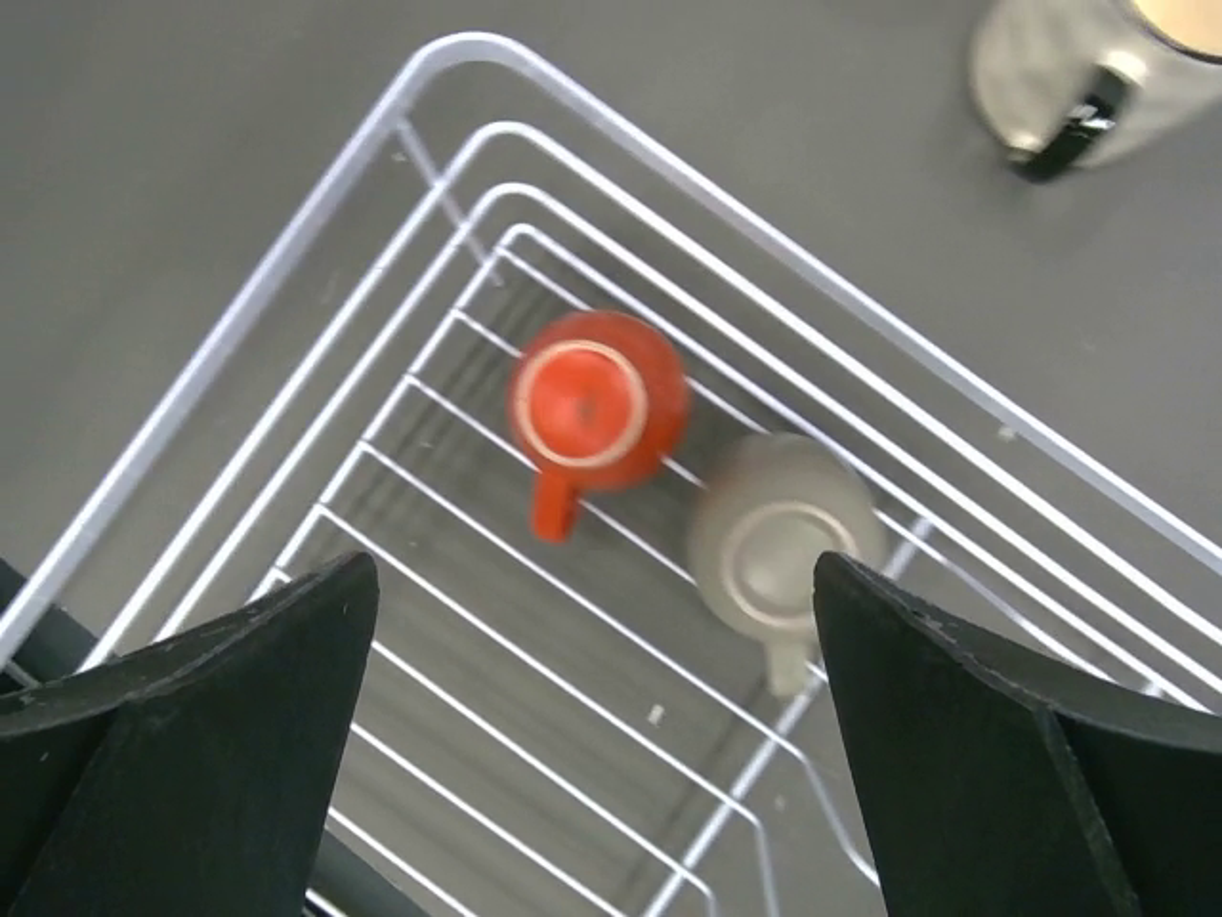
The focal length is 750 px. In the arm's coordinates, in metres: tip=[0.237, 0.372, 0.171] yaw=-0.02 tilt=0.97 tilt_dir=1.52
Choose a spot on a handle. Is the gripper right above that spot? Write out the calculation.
Handle: pixel (1093, 119)
Spot straight below the gripper: (583, 551)
Error right in the picture ≈ 0.162 m
Error up in the picture ≈ 0.139 m
Picture right, in the arm's axes = (cos(yaw), sin(yaw)) = (cos(-0.02), sin(-0.02)) = (1.000, -0.020)
Picture up, in the arm's axes = (-sin(yaw), cos(yaw)) = (0.020, 1.000)
Move = error right · picture right + error up · picture up = 0.162 · (1.000, -0.020) + 0.139 · (0.020, 1.000) = (0.165, 0.136) m
Goal = tip + move = (0.237, 0.372) + (0.165, 0.136) = (0.402, 0.508) m
Length of the move = √(0.165² + 0.136²) = 0.214 m
Lined up (within 0.02 m)? 0.214 ≥ 0.02, so no
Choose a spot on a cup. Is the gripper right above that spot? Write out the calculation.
Cup: pixel (778, 505)
Spot straight below the gripper: (583, 551)
Error right in the picture ≈ 0.057 m
Error up in the picture ≈ 0.015 m
Picture right, in the arm's axes = (cos(yaw), sin(yaw)) = (cos(-0.02), sin(-0.02)) = (1.000, -0.020)
Picture up, in the arm's axes = (-sin(yaw), cos(yaw)) = (0.020, 1.000)
Move = error right · picture right + error up · picture up = 0.057 · (1.000, -0.020) + 0.015 · (0.020, 1.000) = (0.057, 0.014) m
Goal = tip + move = (0.237, 0.372) + (0.057, 0.014) = (0.294, 0.386) m
Length of the move = √(0.057² + 0.014²) = 0.059 m
Lined up (within 0.02 m)? 0.059 ≥ 0.02, so no
